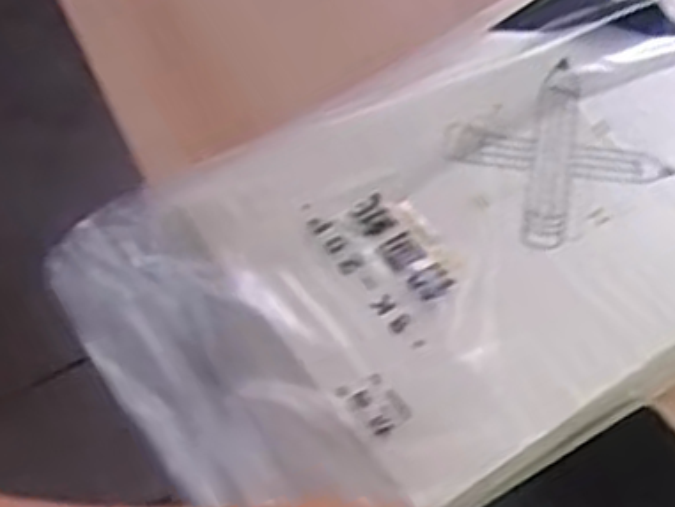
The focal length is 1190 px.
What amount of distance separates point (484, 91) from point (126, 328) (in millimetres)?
274

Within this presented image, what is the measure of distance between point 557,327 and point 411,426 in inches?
4.06

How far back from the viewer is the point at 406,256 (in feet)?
2.35

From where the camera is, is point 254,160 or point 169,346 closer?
point 169,346

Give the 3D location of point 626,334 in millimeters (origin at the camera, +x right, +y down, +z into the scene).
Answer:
(165, 46, 672)

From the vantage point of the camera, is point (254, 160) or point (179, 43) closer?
point (254, 160)

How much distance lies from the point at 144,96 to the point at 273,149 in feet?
0.77

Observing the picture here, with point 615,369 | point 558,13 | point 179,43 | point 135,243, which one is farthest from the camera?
point 179,43

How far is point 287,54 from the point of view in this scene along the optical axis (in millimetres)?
971

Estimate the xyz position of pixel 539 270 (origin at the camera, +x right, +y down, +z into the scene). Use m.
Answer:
(0.120, 0.010, 0.703)

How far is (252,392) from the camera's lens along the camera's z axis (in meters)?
0.67

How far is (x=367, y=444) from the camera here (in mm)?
651

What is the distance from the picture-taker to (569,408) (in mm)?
648

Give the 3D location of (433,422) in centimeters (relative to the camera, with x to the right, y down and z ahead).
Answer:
(5.2, 9.2, 65.0)

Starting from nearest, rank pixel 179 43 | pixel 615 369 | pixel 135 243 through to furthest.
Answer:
pixel 615 369 < pixel 135 243 < pixel 179 43

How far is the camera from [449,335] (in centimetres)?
68.0

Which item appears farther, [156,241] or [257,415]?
[156,241]

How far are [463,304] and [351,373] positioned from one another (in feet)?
0.25

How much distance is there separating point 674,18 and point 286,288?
34.4 cm

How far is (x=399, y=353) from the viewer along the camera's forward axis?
26.65 inches

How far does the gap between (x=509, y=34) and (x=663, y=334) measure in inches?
9.69

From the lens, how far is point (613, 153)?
0.75m

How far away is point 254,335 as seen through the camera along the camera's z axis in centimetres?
67.7
